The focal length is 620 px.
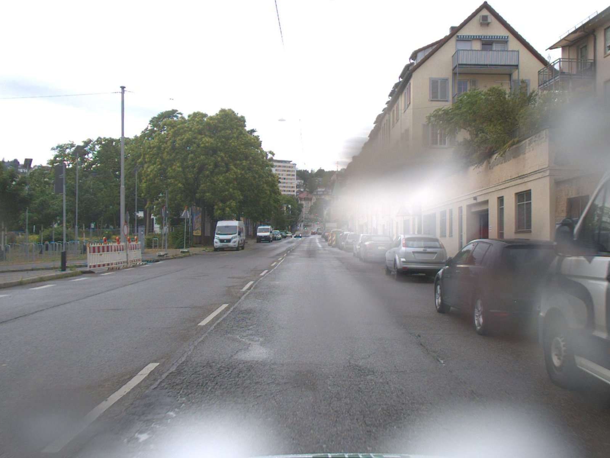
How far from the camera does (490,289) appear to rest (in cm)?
921

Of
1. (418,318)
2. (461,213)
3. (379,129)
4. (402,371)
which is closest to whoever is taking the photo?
(402,371)

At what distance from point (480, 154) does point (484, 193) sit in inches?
62.7

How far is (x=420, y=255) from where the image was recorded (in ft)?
65.3

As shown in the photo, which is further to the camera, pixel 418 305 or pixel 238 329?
pixel 418 305

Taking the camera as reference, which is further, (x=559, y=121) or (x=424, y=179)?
(x=424, y=179)

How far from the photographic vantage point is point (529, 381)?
6.40m

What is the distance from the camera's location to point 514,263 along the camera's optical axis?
894cm

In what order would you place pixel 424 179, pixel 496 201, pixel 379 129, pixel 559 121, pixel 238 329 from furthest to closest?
pixel 379 129
pixel 424 179
pixel 496 201
pixel 559 121
pixel 238 329

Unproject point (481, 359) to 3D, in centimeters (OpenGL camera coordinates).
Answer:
(216, -152, -746)

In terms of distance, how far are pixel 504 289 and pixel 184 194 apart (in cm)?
5775

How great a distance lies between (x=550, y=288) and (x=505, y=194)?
1769 cm

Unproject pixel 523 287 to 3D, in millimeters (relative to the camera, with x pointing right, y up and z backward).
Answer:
(3223, -826, -8972)

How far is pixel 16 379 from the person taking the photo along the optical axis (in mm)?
6541

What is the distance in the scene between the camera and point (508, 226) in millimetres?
23195

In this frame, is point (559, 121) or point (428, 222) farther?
point (428, 222)

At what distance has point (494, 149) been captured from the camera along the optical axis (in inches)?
980

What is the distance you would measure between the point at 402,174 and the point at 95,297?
130ft

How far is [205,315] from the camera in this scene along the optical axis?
36.8 ft

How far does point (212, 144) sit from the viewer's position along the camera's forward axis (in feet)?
181

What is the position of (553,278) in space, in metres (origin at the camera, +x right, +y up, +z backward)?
(2.73, -0.51, -6.68)

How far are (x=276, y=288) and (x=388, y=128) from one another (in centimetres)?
4443

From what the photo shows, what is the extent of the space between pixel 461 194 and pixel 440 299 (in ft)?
62.9
